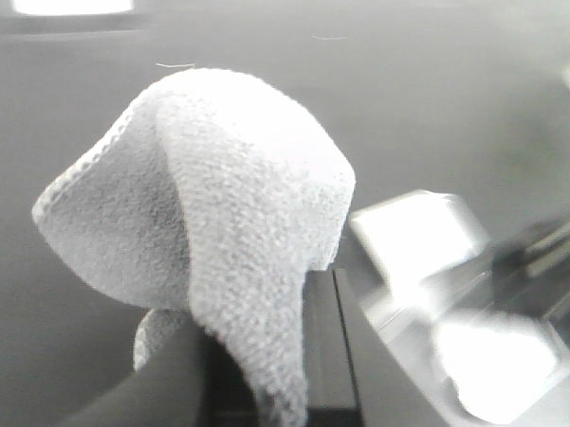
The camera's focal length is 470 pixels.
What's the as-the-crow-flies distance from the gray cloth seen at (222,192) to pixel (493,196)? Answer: Roughly 0.634 m.
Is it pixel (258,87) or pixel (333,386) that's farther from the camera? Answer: Pixel (258,87).
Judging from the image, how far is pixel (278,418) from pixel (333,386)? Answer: Roughly 0.010 m.
